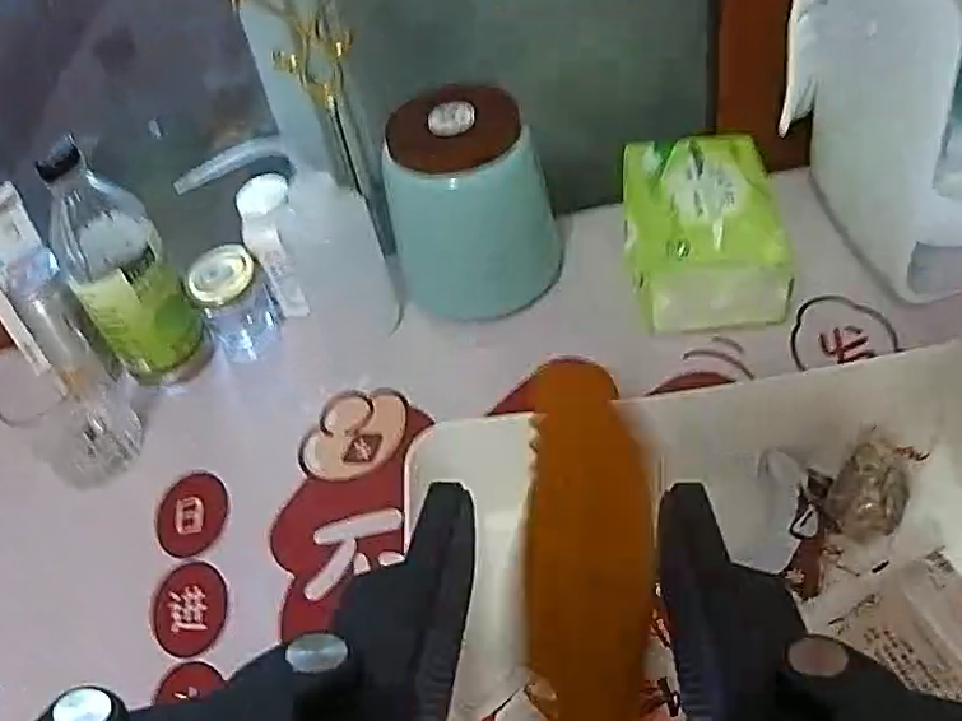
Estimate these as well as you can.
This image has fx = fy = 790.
- To find the green tissue pack at x=702, y=232 in a copy of this photo flipped top-to-bottom, should you look on the left or right?
- right
- Which side border of the image, right or left, has less space between it and the green tissue pack at x=702, y=232?
- right
